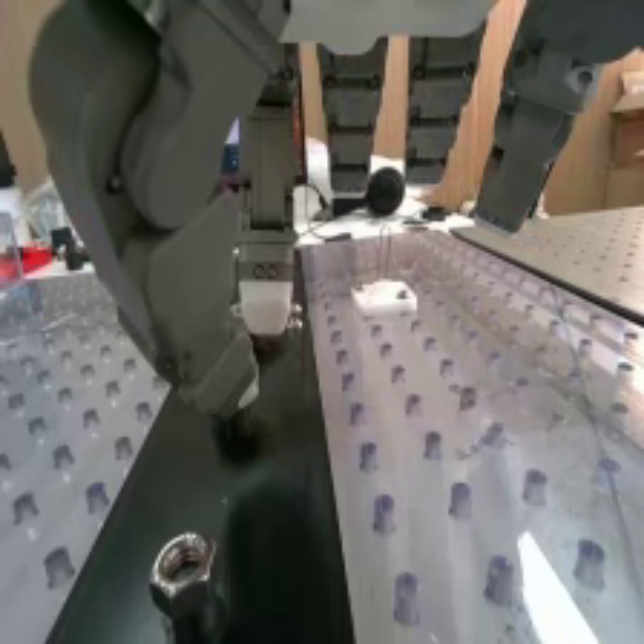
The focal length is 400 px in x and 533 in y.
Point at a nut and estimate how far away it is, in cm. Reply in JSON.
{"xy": [182, 573], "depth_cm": 8.6}
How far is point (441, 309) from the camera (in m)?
0.260
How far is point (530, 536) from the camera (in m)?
0.108
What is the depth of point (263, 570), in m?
0.098
